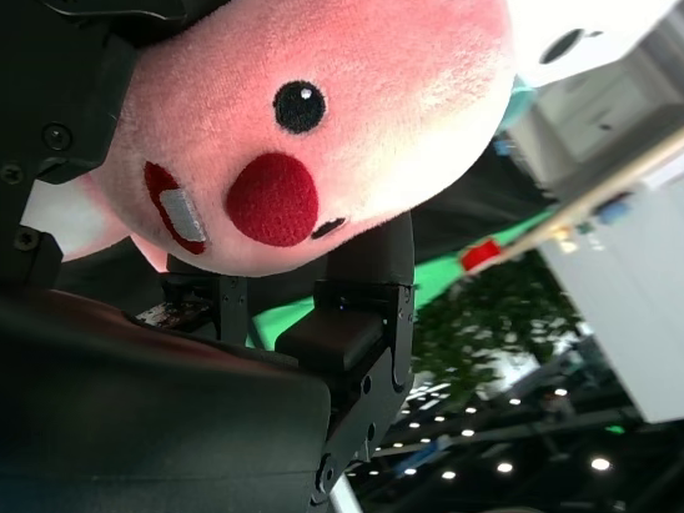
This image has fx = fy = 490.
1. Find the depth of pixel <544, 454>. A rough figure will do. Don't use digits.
Four hundred seventy-two centimetres.
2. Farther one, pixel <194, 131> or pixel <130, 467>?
Pixel <194, 131>.
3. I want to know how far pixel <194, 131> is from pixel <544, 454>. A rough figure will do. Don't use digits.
Five hundred forty centimetres.
